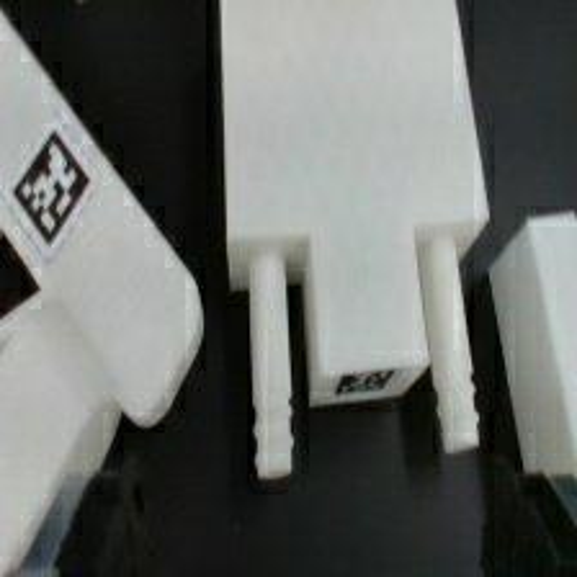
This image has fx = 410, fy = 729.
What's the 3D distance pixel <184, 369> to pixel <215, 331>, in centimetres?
Somewhere around 2.0 centimetres.
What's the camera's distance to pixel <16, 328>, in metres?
Approximately 0.137 metres.
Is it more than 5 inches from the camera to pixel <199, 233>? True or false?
true
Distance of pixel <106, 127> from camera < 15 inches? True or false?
true
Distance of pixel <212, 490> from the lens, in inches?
I'd estimate 6.1 inches.
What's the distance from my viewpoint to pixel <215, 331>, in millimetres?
About 167 millimetres.
